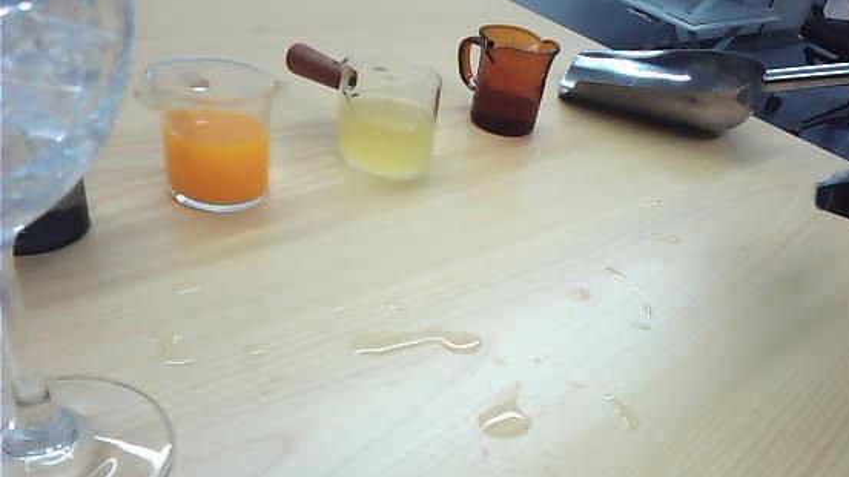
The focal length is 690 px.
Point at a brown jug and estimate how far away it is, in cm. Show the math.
Pixel: (510, 78)
Edges: (482, 128), (516, 27)
Size in the image = √((516 − 482)² + (128 − 27)²) = 107 px
Real size ≈ 8.0 cm
Distance from the camera = focal length × real size ÷ size in the image = 690 × 8.0 ÷ 107 = 51.6 cm
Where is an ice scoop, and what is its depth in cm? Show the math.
Pixel: (677, 85)
Edges: (719, 134), (724, 53)
Size in the image = √((724 − 719)² + (134 − 53)²) = 81 px
Real size ≈ 7.2 cm
Distance from the camera = focal length × real size ÷ size in the image = 690 × 7.2 ÷ 81 = 61.3 cm
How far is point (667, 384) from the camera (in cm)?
32.7
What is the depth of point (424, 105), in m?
0.417
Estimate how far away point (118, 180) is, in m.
0.368
